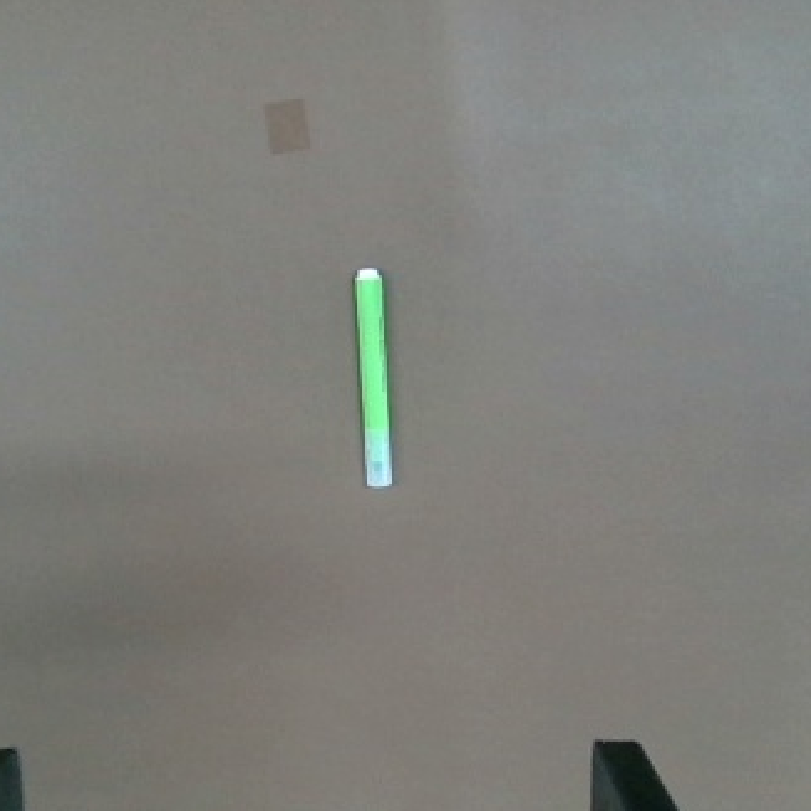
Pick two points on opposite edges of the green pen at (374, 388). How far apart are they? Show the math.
Real size ≈ 13.4 cm
Edge pixels: (367, 268), (380, 486)
Size in pixels = √((380 − 367)² + (486 − 268)²) = 218 px
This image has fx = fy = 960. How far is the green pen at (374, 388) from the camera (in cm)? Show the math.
Distance = focal length × real size ÷ size in pixels = 960 × 13.4 ÷ 218 = 59.0 cm
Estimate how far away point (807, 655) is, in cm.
60.6
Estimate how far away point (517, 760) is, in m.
0.618
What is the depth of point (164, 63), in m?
0.570
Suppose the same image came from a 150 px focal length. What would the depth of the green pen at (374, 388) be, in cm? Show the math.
Distance = focal length × real size ÷ size in pixels = 150 × 13.4 ÷ 218 = 9.2 cm
